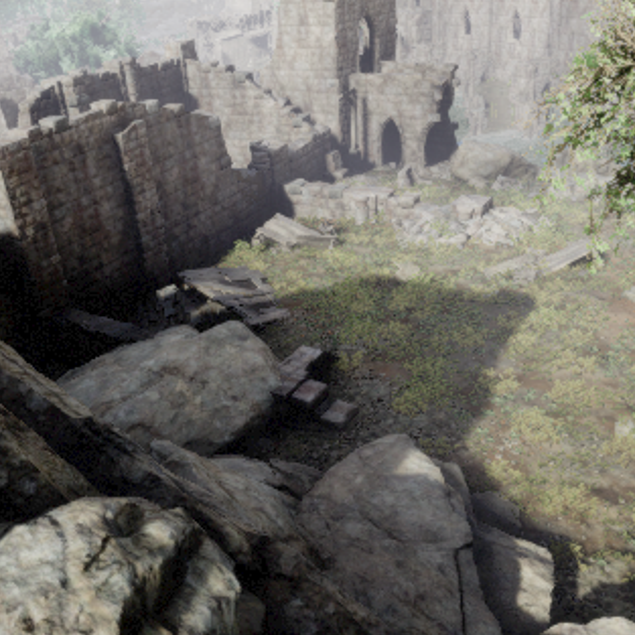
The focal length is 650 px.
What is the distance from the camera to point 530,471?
48.1 ft

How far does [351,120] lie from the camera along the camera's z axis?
38.5 metres

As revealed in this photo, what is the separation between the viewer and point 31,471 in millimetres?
6388

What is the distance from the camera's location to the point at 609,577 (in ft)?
39.9

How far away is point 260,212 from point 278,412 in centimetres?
1676

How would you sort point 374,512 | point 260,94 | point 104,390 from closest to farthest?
1. point 374,512
2. point 104,390
3. point 260,94

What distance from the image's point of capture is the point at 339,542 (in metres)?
11.0

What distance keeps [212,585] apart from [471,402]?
1221 cm

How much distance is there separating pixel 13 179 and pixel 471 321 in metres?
14.8

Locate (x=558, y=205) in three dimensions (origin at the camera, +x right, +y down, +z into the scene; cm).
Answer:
(974, -465, 2835)

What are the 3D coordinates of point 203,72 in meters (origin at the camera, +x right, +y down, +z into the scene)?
(-6.74, -14.39, 37.05)

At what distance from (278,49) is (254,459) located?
1260 inches

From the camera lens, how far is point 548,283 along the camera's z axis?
22.2 metres

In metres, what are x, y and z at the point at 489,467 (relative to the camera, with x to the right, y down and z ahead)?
(3.60, 3.20, 14.71)

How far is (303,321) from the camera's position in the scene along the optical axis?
72.2 ft

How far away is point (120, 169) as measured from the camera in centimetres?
2322

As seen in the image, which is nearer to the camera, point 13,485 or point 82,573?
point 82,573

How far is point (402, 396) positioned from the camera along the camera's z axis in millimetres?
17198

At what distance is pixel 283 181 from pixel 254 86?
7.33 metres

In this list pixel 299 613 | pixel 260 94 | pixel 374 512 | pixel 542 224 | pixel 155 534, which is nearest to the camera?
pixel 155 534

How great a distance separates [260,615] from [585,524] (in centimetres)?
830

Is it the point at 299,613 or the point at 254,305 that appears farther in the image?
the point at 254,305

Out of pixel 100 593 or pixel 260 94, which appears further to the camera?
pixel 260 94
